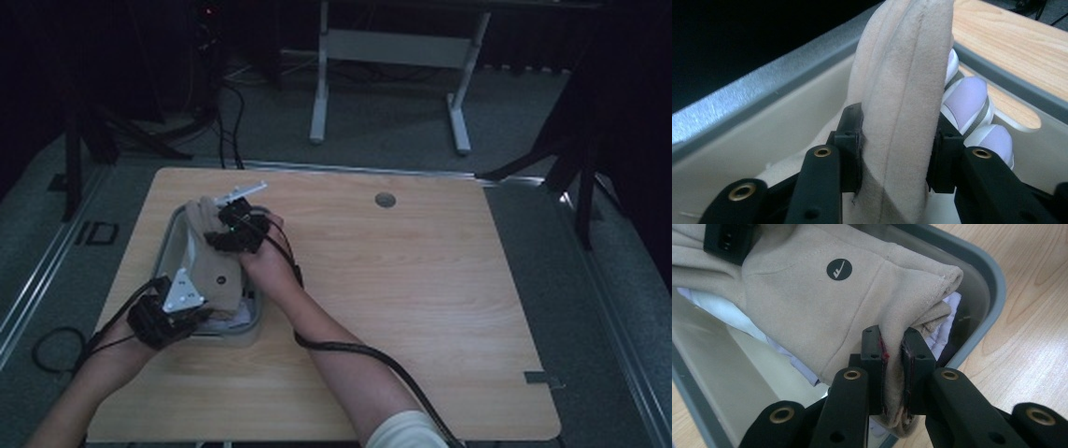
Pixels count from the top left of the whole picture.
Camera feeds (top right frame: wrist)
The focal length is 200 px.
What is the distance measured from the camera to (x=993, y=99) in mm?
140

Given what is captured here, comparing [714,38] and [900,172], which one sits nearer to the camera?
[900,172]

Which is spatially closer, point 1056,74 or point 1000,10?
point 1056,74

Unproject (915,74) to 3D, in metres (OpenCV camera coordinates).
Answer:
(0.016, -0.013, 0.071)

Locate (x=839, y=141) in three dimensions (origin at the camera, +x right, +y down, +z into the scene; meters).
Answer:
(-0.011, 0.011, 0.076)

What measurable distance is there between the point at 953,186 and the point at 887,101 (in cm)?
4.2

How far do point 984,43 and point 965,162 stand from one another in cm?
25.6

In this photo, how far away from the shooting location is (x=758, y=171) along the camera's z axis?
0.184 m

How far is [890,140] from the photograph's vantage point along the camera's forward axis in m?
0.074

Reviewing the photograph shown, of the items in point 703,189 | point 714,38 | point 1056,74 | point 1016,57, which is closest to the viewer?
point 703,189

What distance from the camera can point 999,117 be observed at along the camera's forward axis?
0.150 metres

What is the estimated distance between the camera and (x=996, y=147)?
0.108 metres

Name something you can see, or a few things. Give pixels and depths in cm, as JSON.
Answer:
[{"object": "tray", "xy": [766, 126], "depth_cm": 16.9}, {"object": "glove", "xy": [901, 79], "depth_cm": 7.3}]

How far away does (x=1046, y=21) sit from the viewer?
1.106 meters

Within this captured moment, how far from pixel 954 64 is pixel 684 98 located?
1.275 meters

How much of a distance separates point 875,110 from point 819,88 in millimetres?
112

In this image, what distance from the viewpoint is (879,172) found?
7.6 centimetres

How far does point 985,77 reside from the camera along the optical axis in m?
0.141
